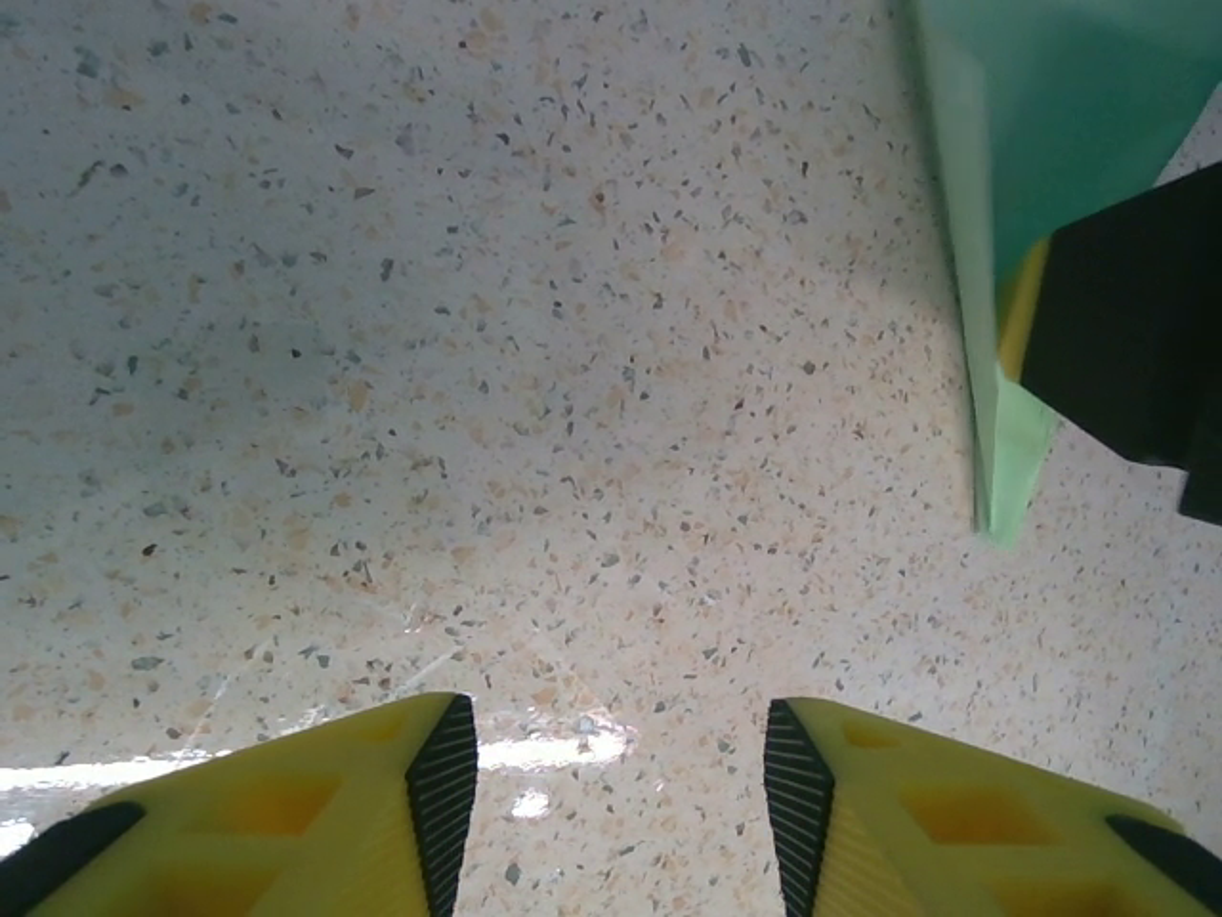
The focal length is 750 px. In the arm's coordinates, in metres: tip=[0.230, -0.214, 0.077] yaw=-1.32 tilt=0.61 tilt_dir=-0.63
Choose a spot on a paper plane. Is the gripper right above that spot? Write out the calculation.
Paper plane: at (1012, 230)
Going straight down, the gripper lands at: (465, 595)
Offset right in the image: about 0.154 m
Offset up in the image: about 0.086 m
Image right, in the arm's axes = (cos(yaw), sin(yaw)) = (cos(-1.32), sin(-1.32)) = (0.248, -0.969)
Image up, in the arm's axes = (-sin(yaw), cos(yaw)) = (0.969, 0.248)
Move = offset right * image right + offset up * image up = 0.154 * (0.248, -0.969) + 0.086 * (0.969, 0.248) = (0.122, -0.128) m
Goal = tip + move = (0.230, -0.214) + (0.122, -0.128) = (0.352, -0.342) m
Distance to move = sqrt(0.122^2 + (-0.128)^2) = 0.177 m
Lined up (within 0.02 m)? 0.177 >= 0.02, so no
